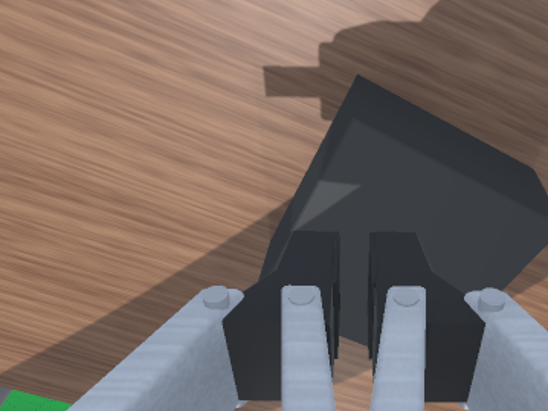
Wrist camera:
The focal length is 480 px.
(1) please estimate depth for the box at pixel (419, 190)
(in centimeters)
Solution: 18.1 centimetres
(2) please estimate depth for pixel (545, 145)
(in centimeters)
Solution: 21.2 centimetres
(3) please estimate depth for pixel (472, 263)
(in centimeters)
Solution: 19.4 centimetres
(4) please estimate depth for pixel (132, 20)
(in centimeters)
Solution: 22.1 centimetres
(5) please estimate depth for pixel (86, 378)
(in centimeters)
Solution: 36.8 centimetres
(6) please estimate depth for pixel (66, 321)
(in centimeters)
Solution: 33.6 centimetres
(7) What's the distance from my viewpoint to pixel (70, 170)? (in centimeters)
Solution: 26.9 centimetres
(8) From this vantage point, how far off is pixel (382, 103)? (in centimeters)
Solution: 19.7 centimetres
